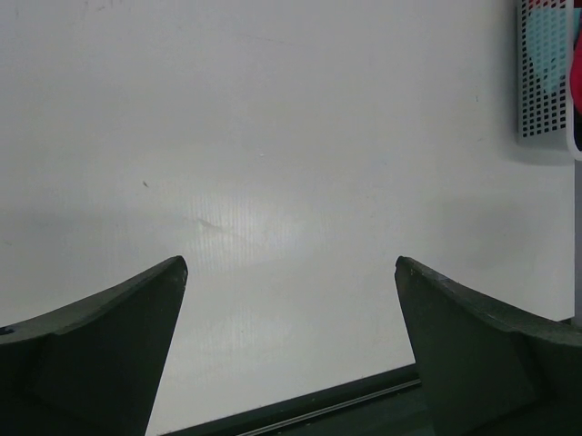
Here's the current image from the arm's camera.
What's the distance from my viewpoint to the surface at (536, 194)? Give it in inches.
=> about 26.0 in
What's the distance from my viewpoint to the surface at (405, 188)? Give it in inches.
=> about 20.5 in
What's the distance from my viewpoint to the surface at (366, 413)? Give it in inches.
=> about 19.6 in
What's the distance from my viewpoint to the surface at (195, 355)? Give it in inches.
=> about 15.6 in
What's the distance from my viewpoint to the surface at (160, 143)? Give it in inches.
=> about 14.7 in
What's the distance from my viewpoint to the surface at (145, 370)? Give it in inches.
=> about 4.4 in
